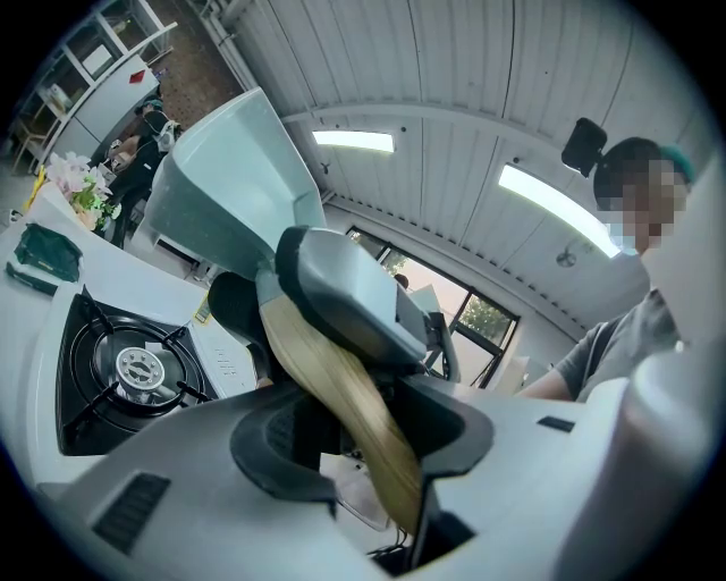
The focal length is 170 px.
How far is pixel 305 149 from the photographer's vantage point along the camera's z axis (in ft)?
8.756

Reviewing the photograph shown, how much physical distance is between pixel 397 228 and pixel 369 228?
1.981 ft

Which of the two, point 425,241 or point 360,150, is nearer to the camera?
point 360,150

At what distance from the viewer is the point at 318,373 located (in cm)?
7.3

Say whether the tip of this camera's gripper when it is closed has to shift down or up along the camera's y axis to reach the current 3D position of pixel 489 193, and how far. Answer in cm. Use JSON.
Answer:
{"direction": "up", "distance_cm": 121.3}

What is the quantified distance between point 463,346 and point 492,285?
1.157m

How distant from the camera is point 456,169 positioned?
1.598 metres

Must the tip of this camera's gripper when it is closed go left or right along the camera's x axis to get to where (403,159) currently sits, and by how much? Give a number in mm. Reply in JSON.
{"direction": "right", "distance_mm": 564}

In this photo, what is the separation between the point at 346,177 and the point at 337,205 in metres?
0.686

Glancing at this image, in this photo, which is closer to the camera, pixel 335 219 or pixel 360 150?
pixel 360 150

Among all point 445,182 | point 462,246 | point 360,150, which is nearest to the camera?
point 445,182

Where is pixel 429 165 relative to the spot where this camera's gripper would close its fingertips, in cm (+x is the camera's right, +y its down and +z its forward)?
(85.5, -164.0, 165.8)

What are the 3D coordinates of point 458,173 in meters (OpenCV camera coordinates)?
(1.160, -1.402, 1.615)

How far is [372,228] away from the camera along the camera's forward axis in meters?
3.253

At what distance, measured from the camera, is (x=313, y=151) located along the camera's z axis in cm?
264.4

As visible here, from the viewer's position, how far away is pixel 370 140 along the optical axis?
1530 millimetres

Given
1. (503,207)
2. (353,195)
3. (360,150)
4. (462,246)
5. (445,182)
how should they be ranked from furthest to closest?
1. (353,195)
2. (462,246)
3. (360,150)
4. (445,182)
5. (503,207)

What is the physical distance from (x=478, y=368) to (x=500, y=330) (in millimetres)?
782

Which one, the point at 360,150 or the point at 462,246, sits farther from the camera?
the point at 462,246

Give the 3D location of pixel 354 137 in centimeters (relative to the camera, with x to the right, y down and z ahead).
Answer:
(-6.5, -180.0, 160.0)

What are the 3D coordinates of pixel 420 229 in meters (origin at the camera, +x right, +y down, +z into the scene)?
(1.077, -1.118, 2.877)

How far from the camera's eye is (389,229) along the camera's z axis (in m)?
3.135

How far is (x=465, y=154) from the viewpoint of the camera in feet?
4.501

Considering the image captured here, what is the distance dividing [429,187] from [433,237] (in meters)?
0.924

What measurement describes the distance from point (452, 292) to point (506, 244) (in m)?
1.196

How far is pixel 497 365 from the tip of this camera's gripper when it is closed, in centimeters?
339.5

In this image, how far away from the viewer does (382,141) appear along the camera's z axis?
146.5 centimetres
